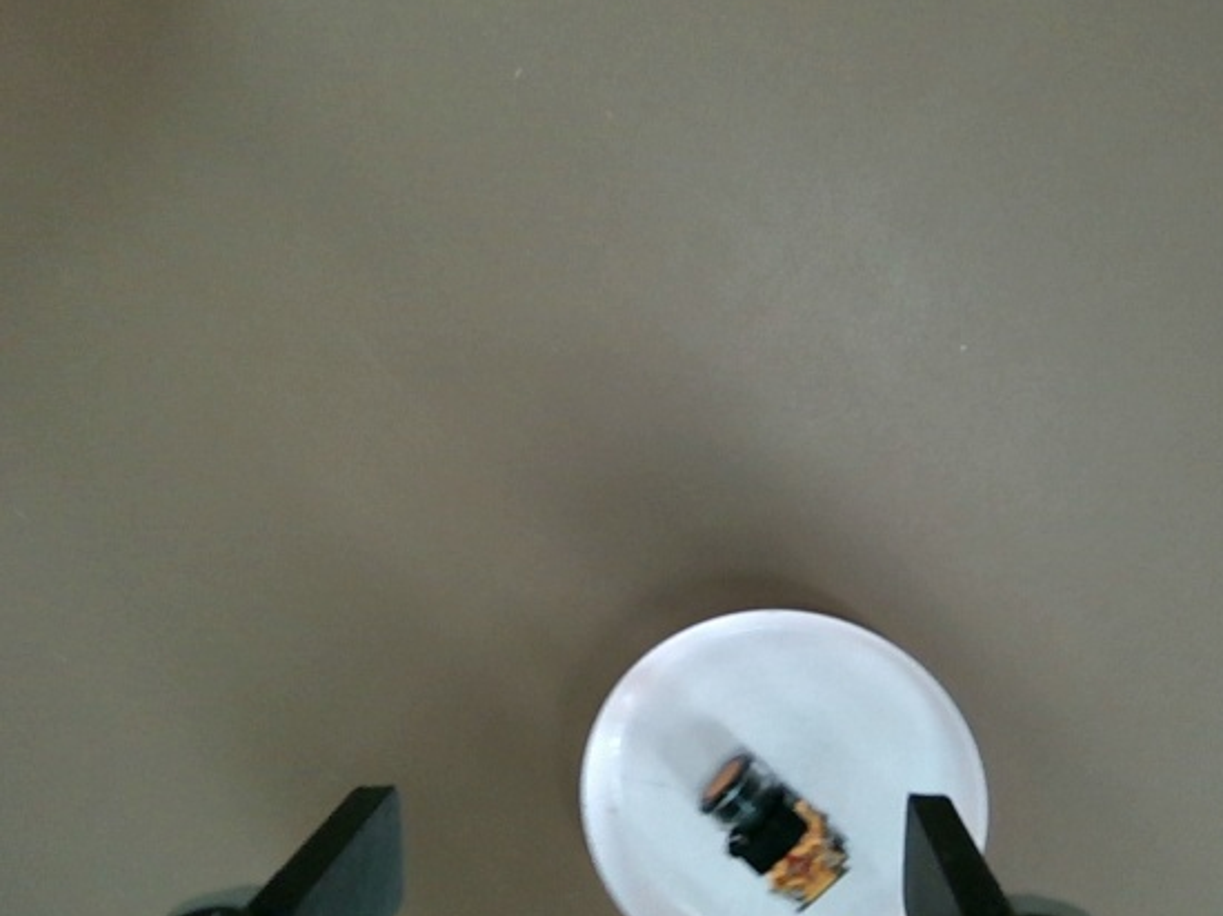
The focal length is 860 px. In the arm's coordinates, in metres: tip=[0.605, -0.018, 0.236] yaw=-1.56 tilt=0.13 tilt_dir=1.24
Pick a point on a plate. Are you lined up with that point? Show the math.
Plate: pixel (797, 688)
Spot straight below the gripper: (753, 591)
Error right in the image ≈ 0.021 m
Error up in the image ≈ -0.044 m
Image right, in the arm's axes = (cos(yaw), sin(yaw)) = (cos(-1.56), sin(-1.56)) = (0.011, -1.000)
Image up, in the arm's axes = (-sin(yaw), cos(yaw)) = (1.000, 0.011)
Move = error right × image right + error up × image up = 0.021 × (0.011, -1.000) + (-0.044) × (1.000, 0.011) = (-0.044, -0.021) m
Target = tip + move = (0.605, -0.018) + (-0.044, -0.021) = (0.561, -0.039) m
Distance to move = √((-0.044)² + (-0.021)²) = 0.049 m
Lined up (within 0.02 m)? 0.049 ≥ 0.02, so no
